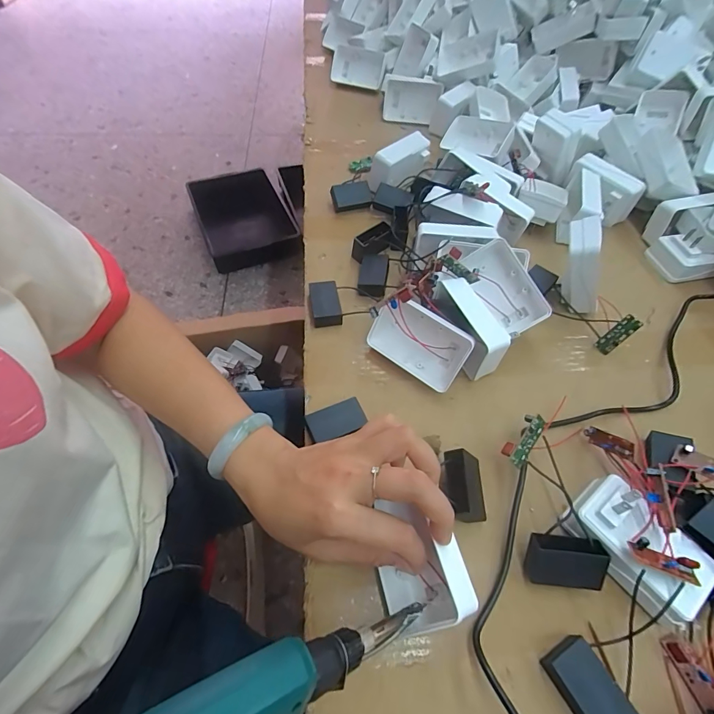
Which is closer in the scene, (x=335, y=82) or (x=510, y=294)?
(x=510, y=294)

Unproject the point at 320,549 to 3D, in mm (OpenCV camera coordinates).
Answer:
(-25, 128, 261)

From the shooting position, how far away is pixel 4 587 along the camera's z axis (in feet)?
0.674

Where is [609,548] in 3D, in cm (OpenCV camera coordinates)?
(17.7, 13.4, 27.5)

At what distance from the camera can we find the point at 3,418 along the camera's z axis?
0.188 meters

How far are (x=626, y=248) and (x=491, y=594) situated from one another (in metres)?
0.456

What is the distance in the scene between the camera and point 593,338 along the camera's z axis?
40.0 cm

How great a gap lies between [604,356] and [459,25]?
651mm

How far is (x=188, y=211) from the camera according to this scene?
1645mm

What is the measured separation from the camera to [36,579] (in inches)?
8.98

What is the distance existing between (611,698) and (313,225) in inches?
19.53

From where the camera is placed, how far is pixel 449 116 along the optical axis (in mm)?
601

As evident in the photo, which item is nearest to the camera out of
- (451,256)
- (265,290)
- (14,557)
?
(14,557)

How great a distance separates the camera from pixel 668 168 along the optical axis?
0.511 m

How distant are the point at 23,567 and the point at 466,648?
10.56 inches

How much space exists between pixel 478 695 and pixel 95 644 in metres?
0.272

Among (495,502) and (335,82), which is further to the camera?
(335,82)

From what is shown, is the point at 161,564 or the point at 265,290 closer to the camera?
the point at 161,564

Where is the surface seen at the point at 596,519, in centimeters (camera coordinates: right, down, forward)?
(17.2, 11.6, 28.2)

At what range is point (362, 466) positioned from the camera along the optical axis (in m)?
0.246

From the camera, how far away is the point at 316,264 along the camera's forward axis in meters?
0.457

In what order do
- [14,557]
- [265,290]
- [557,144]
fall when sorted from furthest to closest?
1. [265,290]
2. [557,144]
3. [14,557]

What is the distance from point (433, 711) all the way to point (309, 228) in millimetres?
460
